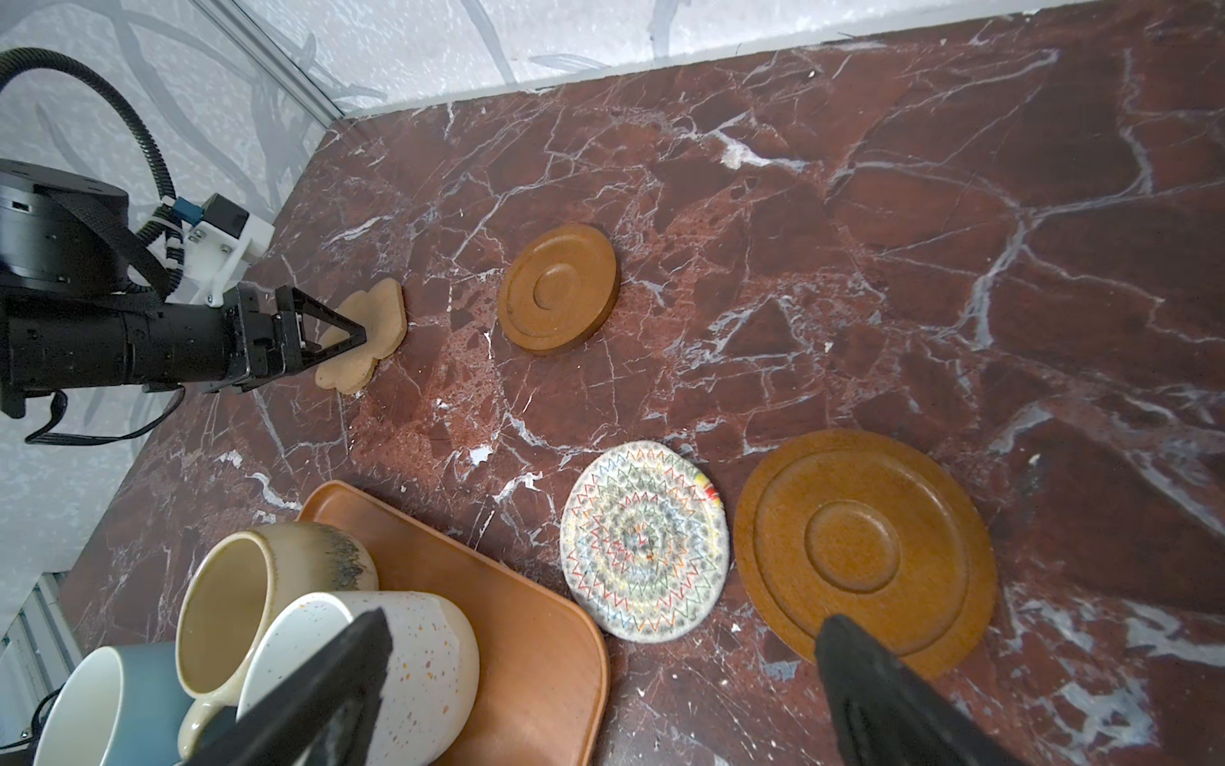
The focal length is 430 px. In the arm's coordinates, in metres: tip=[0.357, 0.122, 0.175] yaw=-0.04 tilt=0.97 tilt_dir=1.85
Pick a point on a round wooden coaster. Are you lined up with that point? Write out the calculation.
Round wooden coaster: pixel (862, 551)
Spot straight below the gripper: (719, 612)
Gap right in the picture ≈ 0.074 m
Gap up in the picture ≈ 0.026 m
Picture right, in the arm's axes = (cos(yaw), sin(yaw)) = (cos(-0.04), sin(-0.04)) = (0.999, -0.040)
Picture up, in the arm's axes = (-sin(yaw), cos(yaw)) = (0.040, 0.999)
Move = gap right × picture right + gap up × picture up = 0.074 × (0.999, -0.040) + 0.026 × (0.040, 0.999) = (0.075, 0.023) m
New position = tip + move = (0.357, 0.122) + (0.075, 0.023) = (0.432, 0.145) m
Distance to move = √(0.075² + 0.023²) = 0.078 m
Lined up (within 0.02 m)? 0.078 ≥ 0.02, so no
